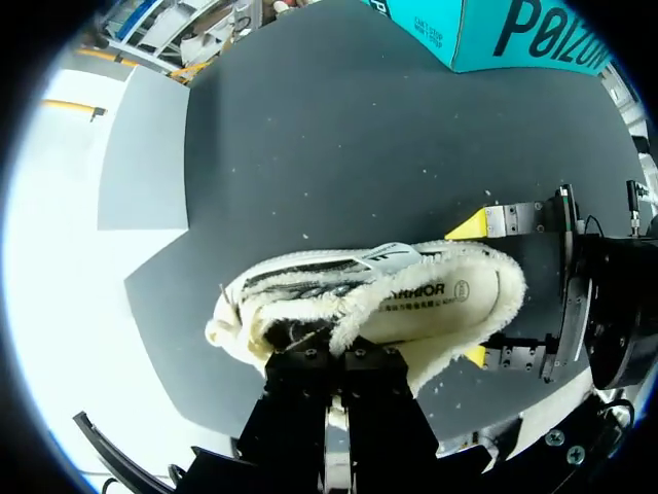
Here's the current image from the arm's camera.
The point at (159, 176) sits 0.21 m from the camera.
The camera is separated from the point at (401, 253) by 0.13 m.
In this image, the depth of the point at (391, 336) is roughly 0.14 m.
Out of the point at (197, 196) and the point at (432, 84), the one further from the camera is the point at (197, 196).
The point at (241, 150) appears at a camera distance of 0.21 m.
The segment joining the point at (422, 92) and the point at (197, 196) has a length of 0.28 m.
